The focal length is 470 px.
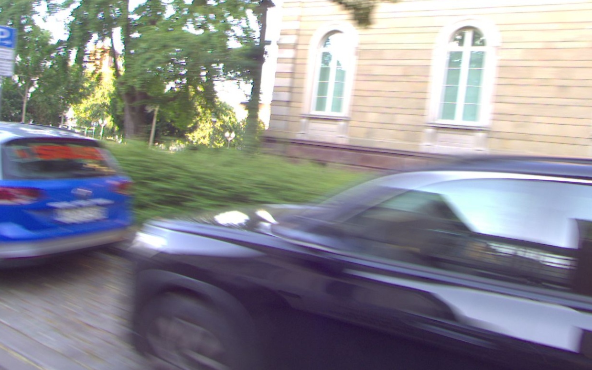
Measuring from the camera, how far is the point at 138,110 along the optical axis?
1748 cm

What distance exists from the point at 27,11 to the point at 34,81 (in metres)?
19.5

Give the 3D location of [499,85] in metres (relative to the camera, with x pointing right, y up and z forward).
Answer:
(6.81, 3.20, 15.73)

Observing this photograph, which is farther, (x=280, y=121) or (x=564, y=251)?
(x=280, y=121)

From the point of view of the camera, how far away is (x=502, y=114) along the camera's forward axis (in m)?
15.6

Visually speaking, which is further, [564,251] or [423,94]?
[423,94]

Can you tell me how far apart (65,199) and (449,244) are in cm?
341

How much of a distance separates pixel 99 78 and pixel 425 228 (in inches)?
653

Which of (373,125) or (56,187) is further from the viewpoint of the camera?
(373,125)

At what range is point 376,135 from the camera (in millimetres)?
17811

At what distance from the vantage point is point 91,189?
183 inches

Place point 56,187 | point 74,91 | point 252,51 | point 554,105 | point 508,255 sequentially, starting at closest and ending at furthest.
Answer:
1. point 508,255
2. point 56,187
3. point 252,51
4. point 554,105
5. point 74,91

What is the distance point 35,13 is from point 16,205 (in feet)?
36.0

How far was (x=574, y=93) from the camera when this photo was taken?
14.7m

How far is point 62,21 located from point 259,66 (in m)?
12.2

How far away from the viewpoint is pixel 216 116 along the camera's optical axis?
18443 mm

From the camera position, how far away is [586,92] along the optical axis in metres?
14.5

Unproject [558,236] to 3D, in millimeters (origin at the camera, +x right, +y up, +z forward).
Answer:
(960, -180, 1737)

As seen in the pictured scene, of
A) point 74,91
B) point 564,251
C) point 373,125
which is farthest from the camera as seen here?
point 74,91

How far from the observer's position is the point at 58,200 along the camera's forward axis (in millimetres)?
4339

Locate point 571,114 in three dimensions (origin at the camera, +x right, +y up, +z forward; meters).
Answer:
(8.61, 2.12, 14.71)

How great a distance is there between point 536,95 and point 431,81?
345cm

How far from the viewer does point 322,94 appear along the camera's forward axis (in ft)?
75.3
